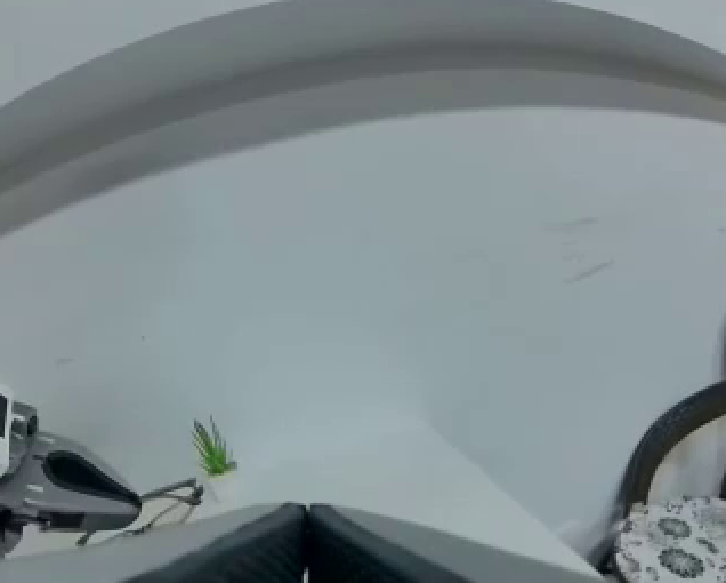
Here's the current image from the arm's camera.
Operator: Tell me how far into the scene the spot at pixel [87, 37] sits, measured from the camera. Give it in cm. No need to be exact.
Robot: 40 cm.
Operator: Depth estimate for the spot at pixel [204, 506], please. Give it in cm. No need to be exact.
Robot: 45 cm.
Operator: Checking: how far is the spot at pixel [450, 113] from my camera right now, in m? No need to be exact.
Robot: 0.67 m.
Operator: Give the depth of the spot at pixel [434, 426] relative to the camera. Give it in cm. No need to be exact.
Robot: 62 cm.
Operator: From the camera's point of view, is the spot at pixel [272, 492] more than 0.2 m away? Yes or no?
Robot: Yes.
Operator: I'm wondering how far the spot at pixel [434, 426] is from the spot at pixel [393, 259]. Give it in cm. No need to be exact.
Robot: 32 cm.
